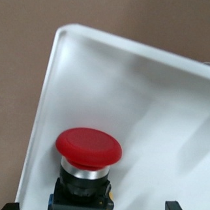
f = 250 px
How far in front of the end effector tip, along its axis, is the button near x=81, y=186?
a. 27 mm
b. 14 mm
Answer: a. 27 mm
